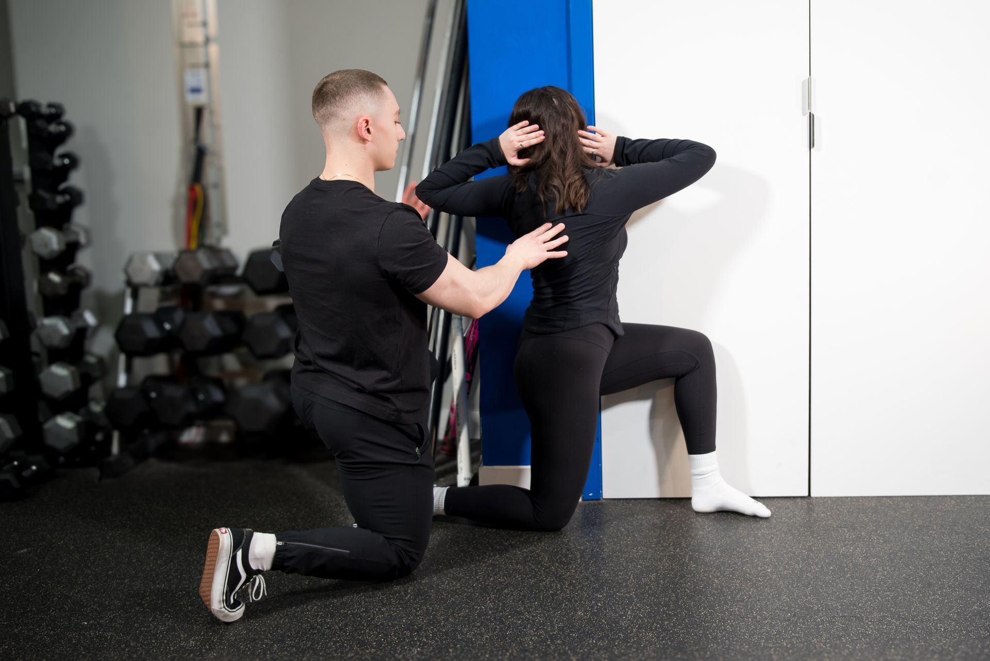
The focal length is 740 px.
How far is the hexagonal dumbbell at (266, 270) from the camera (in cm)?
320.1
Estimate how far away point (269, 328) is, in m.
3.16
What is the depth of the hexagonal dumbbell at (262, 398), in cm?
311.1
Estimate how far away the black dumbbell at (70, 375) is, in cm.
315.8
